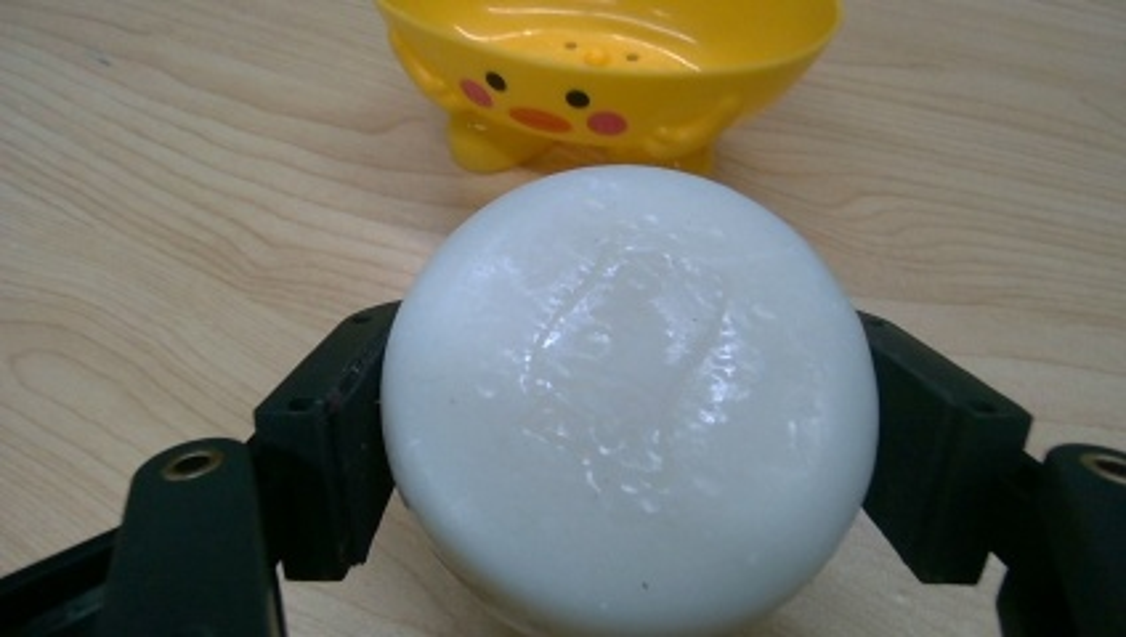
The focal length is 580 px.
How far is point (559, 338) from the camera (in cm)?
7.1
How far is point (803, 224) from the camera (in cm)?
17.5
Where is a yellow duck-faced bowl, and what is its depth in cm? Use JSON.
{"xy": [604, 72], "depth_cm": 12.4}
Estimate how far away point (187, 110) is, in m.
0.214
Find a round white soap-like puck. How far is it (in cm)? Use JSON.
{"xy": [636, 399], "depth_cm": 6.8}
